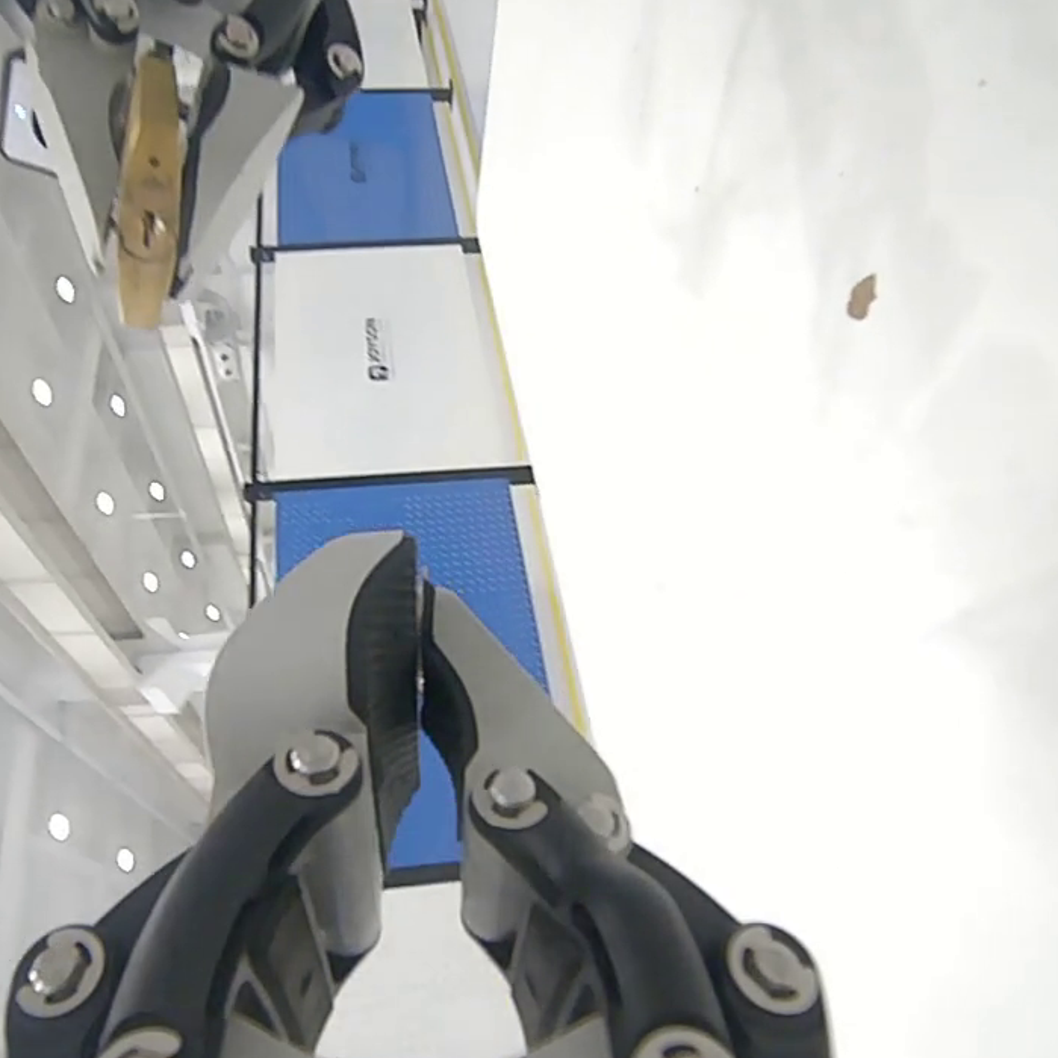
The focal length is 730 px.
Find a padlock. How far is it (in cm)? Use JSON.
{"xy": [146, 196], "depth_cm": 13.7}
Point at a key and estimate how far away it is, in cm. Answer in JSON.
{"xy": [421, 612], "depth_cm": 12.4}
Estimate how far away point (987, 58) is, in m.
0.161
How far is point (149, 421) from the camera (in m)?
6.187
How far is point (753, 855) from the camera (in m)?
0.294
